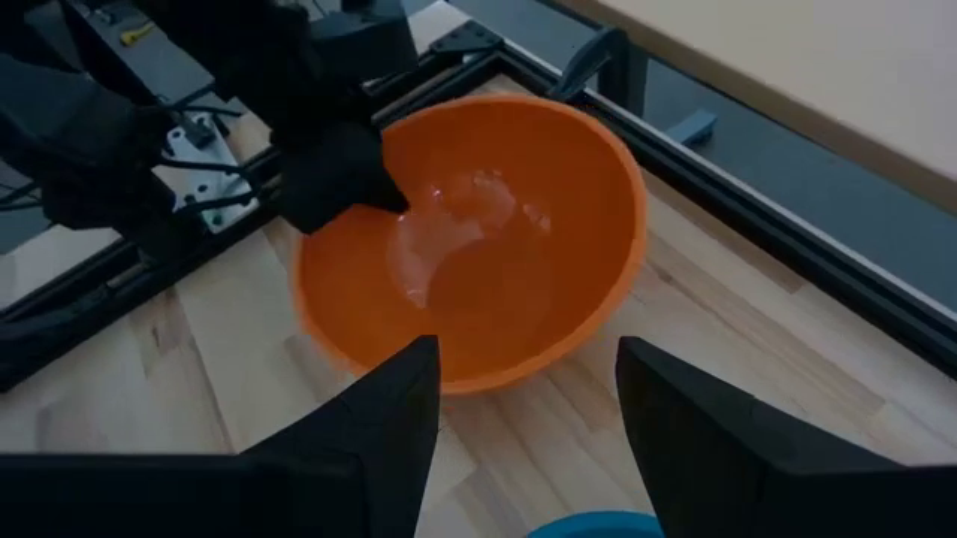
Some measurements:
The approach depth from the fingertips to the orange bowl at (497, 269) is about 9.8 in.
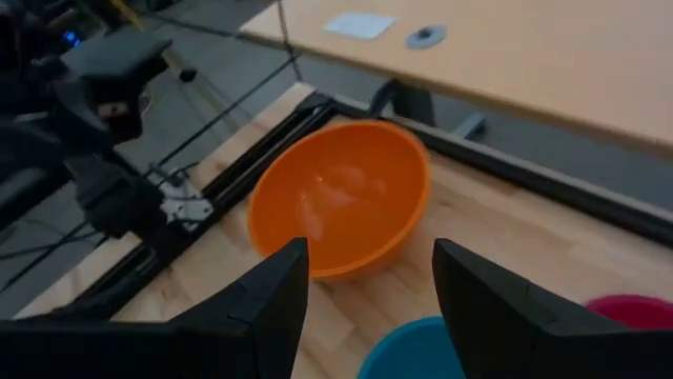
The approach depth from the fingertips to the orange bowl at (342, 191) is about 13.9 in.
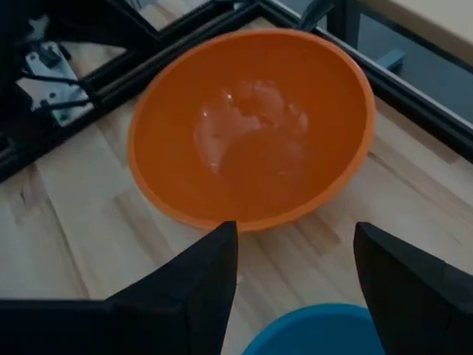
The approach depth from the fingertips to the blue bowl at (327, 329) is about 3.3 in.
